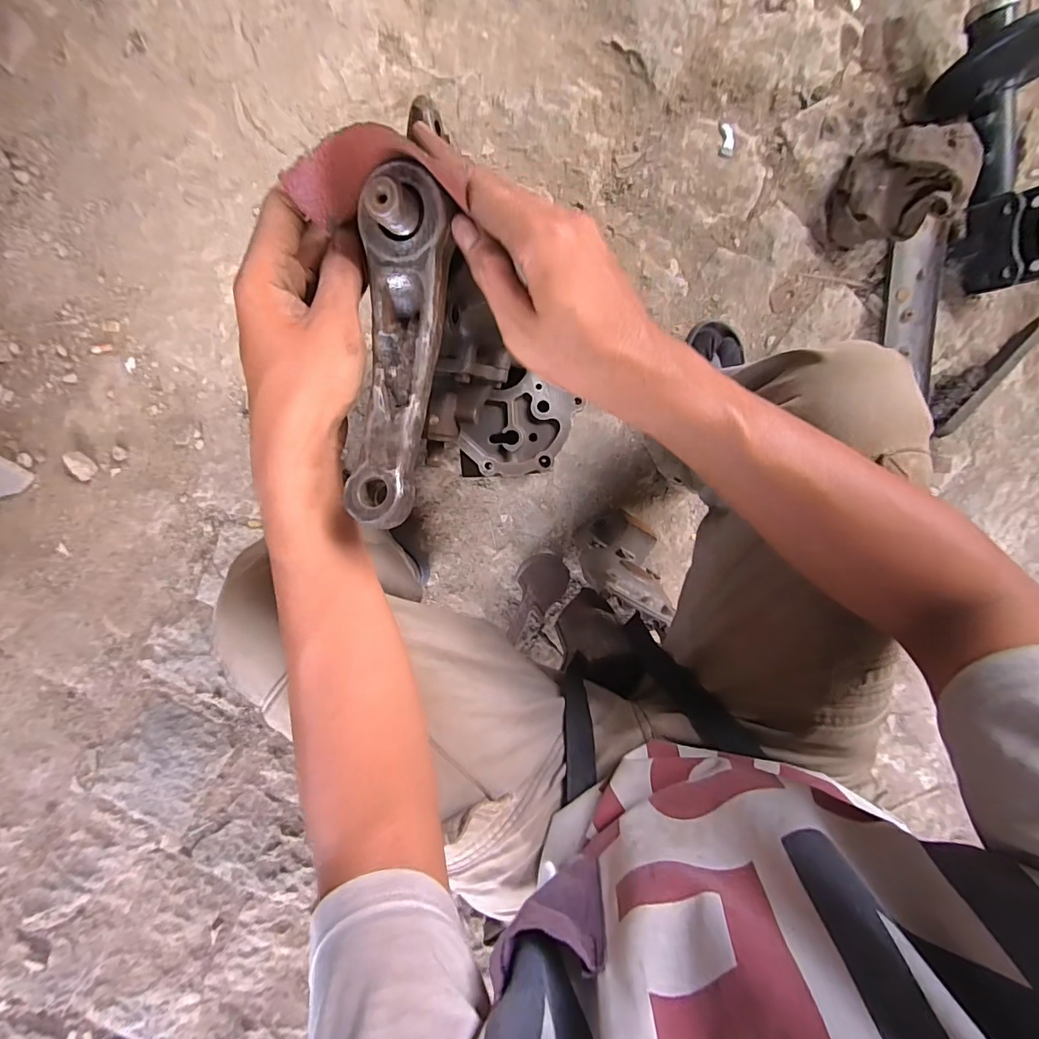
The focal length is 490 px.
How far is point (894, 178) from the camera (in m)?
0.656
